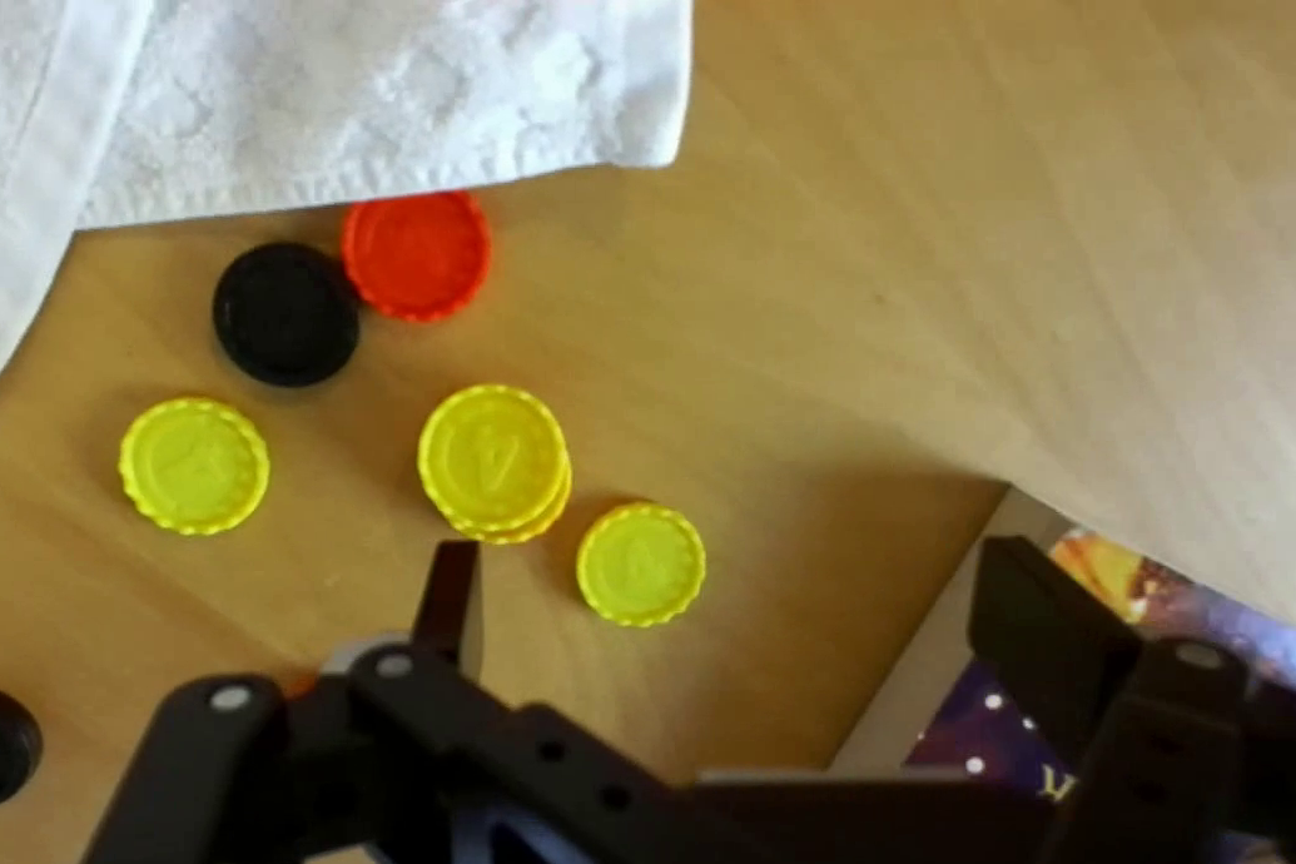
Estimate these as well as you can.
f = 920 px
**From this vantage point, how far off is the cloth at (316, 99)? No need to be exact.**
The camera is 18 cm from the cloth at (316, 99).

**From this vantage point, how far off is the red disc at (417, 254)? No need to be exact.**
The camera is 20 cm from the red disc at (417, 254).

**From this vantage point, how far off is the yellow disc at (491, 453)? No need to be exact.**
The camera is 20 cm from the yellow disc at (491, 453).

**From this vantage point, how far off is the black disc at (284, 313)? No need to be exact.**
The camera is 20 cm from the black disc at (284, 313).

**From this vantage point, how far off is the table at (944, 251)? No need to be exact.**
The camera is 21 cm from the table at (944, 251).

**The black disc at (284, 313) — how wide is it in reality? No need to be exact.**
Maybe 3 cm.

